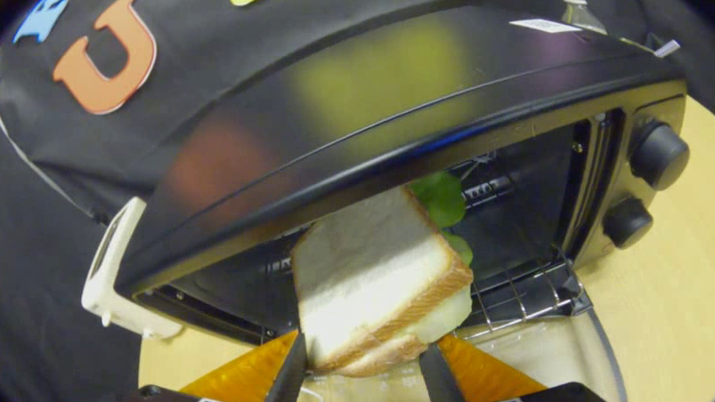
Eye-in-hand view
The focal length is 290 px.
Ranking point (388, 115) and point (589, 196) by depth, the farther comes out as point (589, 196).
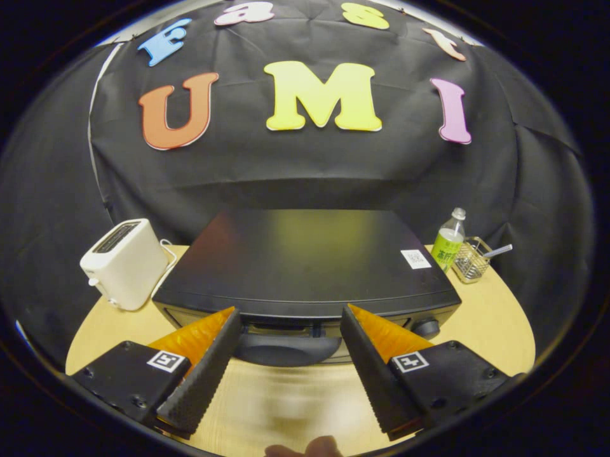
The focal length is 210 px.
Ranking point (347, 186) and the round black knob @ (426, 328) by depth, the farther comes out as point (347, 186).
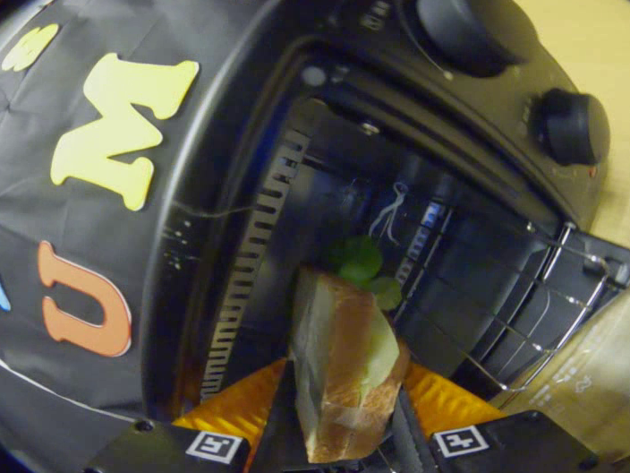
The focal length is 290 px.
Ranking point (493, 73) and point (573, 175) by depth, the farther comes out as point (573, 175).
